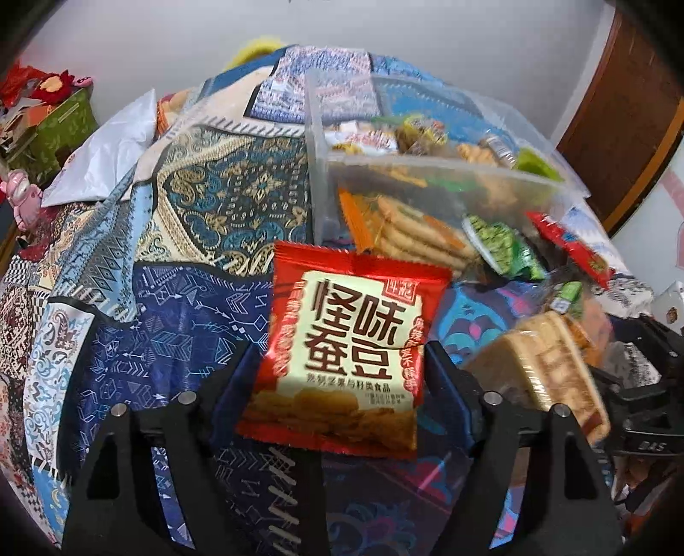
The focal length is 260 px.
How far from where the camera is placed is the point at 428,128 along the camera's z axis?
0.589 feet

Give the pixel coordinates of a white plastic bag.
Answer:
(103, 145)

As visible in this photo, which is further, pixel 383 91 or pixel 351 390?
pixel 383 91

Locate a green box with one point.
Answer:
(51, 128)

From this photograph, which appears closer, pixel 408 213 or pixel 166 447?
pixel 166 447

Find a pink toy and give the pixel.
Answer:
[22,201]

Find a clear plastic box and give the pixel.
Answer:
[325, 201]

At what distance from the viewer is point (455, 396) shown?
75 mm

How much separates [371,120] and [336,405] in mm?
303

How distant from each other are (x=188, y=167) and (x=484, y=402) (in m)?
0.276

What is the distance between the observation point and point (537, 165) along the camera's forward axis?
163 millimetres

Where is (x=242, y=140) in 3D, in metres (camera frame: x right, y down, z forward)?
(-0.110, -0.149, 0.245)

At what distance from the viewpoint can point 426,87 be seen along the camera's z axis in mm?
222

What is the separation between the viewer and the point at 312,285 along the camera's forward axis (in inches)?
4.06

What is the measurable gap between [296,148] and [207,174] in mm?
95

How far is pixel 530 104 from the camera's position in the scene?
116.8 cm

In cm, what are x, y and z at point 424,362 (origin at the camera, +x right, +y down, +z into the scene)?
(3.3, 3.6, 10.0)

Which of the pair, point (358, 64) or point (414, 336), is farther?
point (358, 64)

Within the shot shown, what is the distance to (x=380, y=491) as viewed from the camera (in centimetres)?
8.9

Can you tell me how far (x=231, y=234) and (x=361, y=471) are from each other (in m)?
0.181

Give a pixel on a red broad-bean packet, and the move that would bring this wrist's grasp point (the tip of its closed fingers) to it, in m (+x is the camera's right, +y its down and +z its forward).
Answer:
(346, 355), offset (0.002, -0.006, -0.037)

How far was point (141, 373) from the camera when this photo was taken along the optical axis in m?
0.113
